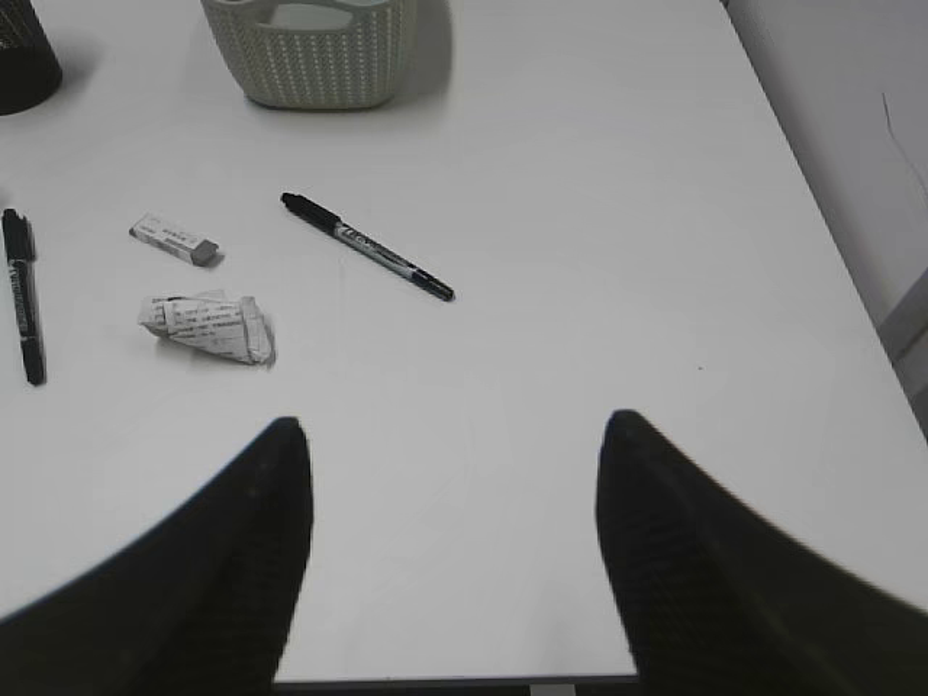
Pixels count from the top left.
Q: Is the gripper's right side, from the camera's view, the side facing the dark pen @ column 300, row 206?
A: No
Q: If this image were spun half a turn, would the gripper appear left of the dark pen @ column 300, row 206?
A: Yes
